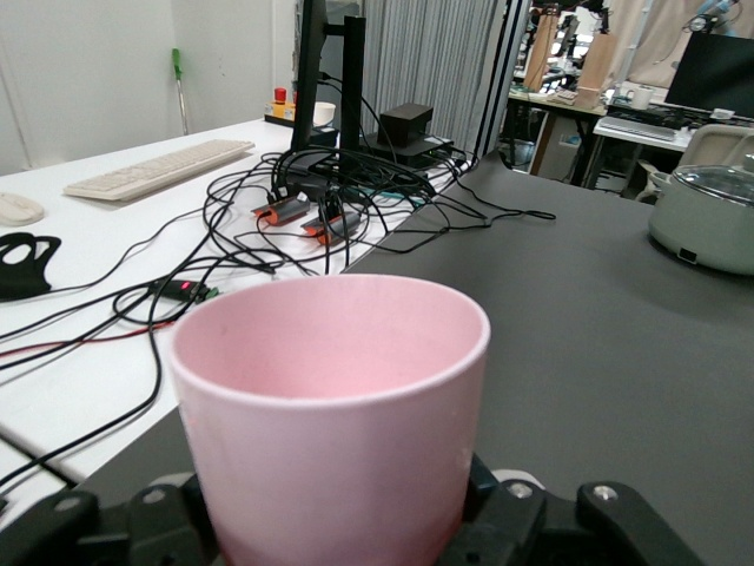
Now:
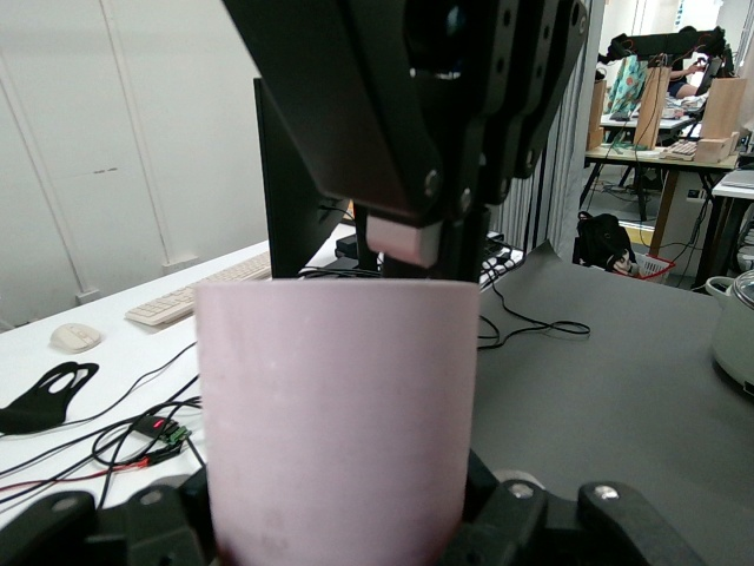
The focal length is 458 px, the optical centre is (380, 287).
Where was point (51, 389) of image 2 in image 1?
[6, 260]
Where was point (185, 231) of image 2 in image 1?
[54, 129]
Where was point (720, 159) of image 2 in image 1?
[594, 106]
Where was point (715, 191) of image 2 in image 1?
[595, 130]
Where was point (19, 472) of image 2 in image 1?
[27, 334]
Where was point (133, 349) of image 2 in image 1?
[98, 223]
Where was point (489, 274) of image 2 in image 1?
[452, 172]
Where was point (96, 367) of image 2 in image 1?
[56, 240]
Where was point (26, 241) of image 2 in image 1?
out of view
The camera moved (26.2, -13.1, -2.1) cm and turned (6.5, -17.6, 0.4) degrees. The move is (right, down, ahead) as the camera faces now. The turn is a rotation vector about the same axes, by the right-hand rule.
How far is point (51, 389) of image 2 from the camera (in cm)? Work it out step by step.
Same point in image 1: (6, 260)
Lens distortion: small
Corrected for the turn = (6, 260) rotated by (-6.5, 17.6, -0.4) degrees = (198, 314)
Parallax in x = 198 - 51 = 147 px
Pixels from centre = 198 - 380 = -182 px
Depth = (focal length * move right - pixels from centre * move ahead) / parallax = (458 * 26.2 - (-182) * (-2.1)) / 147 = (11999.6 - 382.2) / 147 = 11617.4 / 147 = 79.0 cm
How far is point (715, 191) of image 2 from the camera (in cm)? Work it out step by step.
Same point in image 1: (595, 130)
Lens distortion: small
Corrected for the turn = (595, 130) rotated by (-6.5, 17.6, -0.4) degrees = (789, 156)
Parallax in x = 789 - 715 = 74 px
Pixels from centre = 789 - 380 = 409 px
Depth = (focal length * move right - pixels from centre * move ahead) / parallax = (458 * 26.2 - 409 * (-2.1)) / 74 = (11999.6 - (-858.9)) / 74 = 12858.5 / 74 = 173.8 cm
